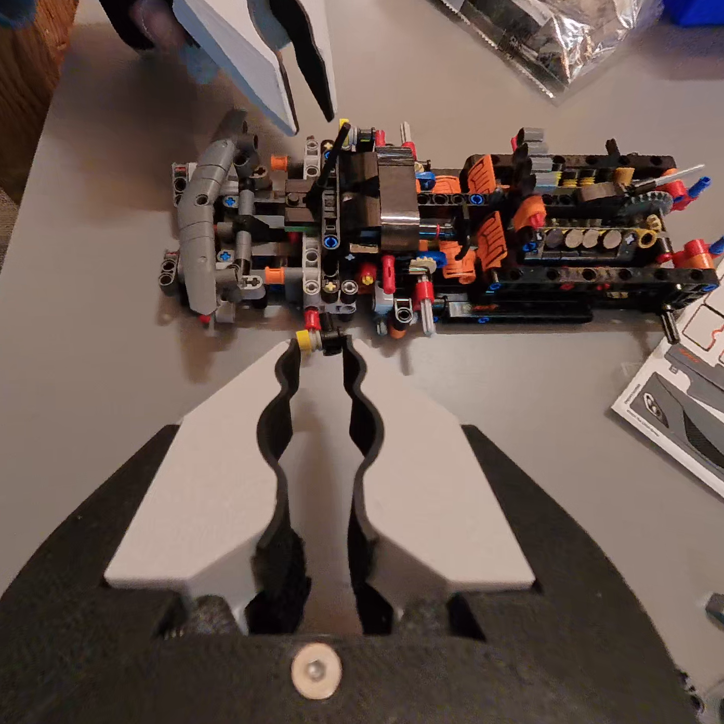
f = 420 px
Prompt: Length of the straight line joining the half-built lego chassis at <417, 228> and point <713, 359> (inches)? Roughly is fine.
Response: approx. 6 inches

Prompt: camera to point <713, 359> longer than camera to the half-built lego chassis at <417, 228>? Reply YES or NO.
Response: YES

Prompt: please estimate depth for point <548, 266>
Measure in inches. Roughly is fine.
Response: approx. 8 inches

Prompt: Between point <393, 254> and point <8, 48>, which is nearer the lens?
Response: point <393, 254>

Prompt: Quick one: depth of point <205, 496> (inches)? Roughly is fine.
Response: approx. 3 inches

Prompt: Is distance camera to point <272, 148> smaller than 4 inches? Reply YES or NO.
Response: NO

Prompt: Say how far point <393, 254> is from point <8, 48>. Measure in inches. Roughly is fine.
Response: approx. 21 inches

